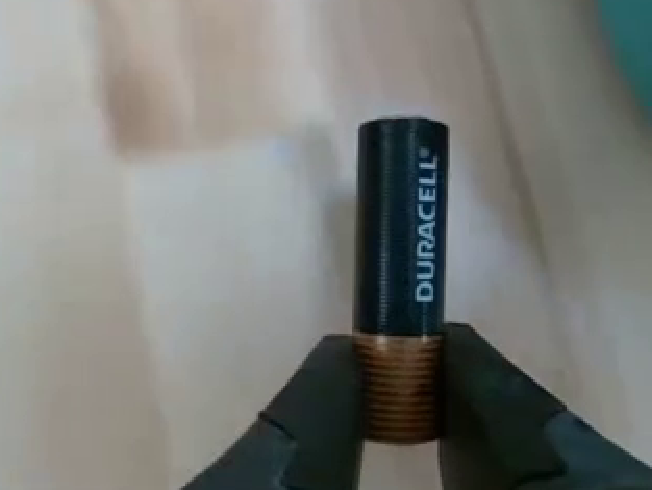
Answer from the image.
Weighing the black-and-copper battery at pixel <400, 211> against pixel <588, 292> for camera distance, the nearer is the black-and-copper battery at pixel <400, 211>.
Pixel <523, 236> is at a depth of 0.131 meters.
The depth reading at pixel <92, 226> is 0.129 meters.
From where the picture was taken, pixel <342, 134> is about 0.133 meters away.
